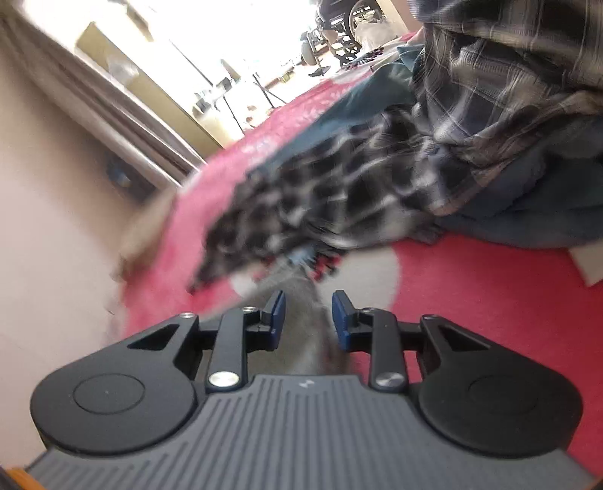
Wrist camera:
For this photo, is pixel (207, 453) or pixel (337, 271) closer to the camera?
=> Pixel (207, 453), by the look of it.
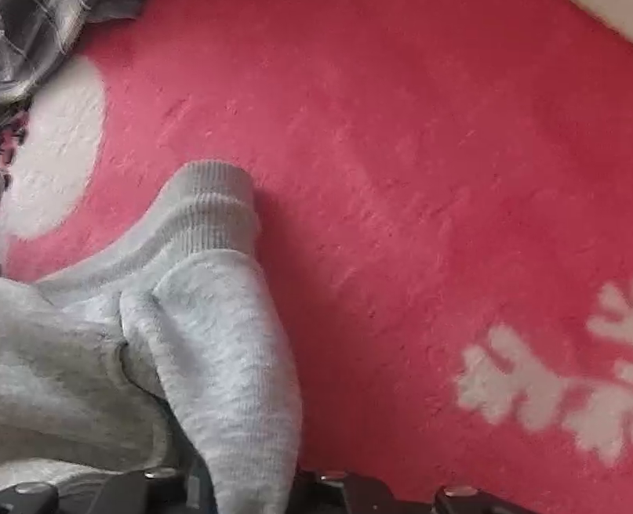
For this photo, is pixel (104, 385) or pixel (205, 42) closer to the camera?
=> Pixel (104, 385), by the look of it.
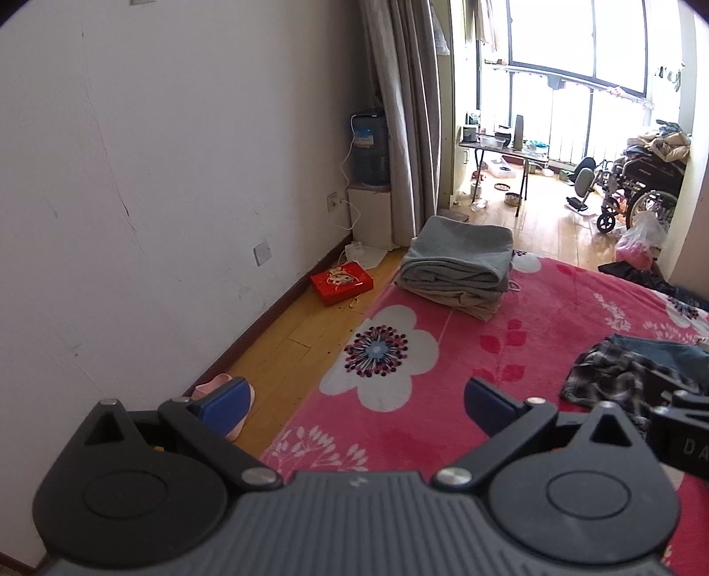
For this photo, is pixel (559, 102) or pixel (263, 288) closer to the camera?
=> Pixel (263, 288), by the look of it.
